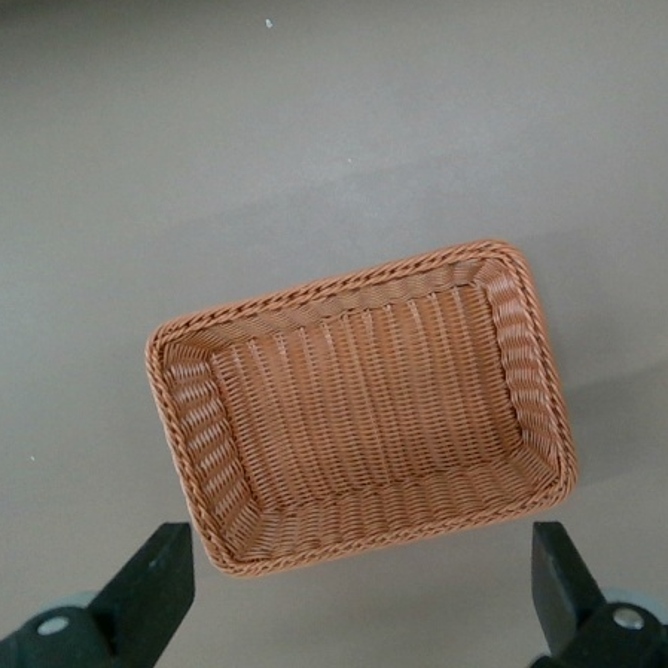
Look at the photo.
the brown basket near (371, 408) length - 34.1 cm
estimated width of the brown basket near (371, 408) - 24.2 cm
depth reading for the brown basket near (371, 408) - 56.0 cm
